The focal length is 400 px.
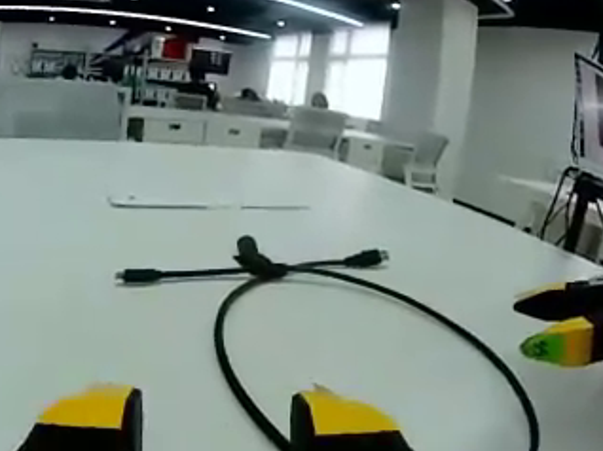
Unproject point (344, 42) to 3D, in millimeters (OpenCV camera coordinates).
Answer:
(828, -2996, 6202)

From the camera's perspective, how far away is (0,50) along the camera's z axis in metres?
4.281

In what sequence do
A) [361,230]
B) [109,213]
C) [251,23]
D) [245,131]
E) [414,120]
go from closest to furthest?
[109,213] → [361,230] → [245,131] → [414,120] → [251,23]

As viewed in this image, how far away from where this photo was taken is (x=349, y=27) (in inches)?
239.09

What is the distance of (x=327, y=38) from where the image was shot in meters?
6.304

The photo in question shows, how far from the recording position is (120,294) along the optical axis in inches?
10.94

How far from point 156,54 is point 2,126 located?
5056 mm

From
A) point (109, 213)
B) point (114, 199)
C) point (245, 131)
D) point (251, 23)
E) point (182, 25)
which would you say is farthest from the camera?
point (251, 23)

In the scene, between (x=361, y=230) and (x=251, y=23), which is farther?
(x=251, y=23)

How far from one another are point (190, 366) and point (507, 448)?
200 millimetres

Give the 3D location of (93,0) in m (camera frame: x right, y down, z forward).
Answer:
(-2.927, -3.369, 4.677)

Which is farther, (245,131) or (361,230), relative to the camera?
(245,131)

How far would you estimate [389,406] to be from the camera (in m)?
0.220

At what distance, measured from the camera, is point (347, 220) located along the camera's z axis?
607 mm

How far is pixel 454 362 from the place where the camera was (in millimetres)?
273

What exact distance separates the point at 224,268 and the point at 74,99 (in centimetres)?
94.4

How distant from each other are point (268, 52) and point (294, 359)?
6.412 m

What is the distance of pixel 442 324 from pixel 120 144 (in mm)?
889

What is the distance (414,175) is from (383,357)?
142.55 inches

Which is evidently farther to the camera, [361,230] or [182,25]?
[182,25]

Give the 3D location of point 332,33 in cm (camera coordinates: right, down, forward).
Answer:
(67.2, -327.9, 639.6)

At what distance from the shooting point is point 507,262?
1.762 feet

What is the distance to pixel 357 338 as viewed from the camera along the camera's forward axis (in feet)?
0.948
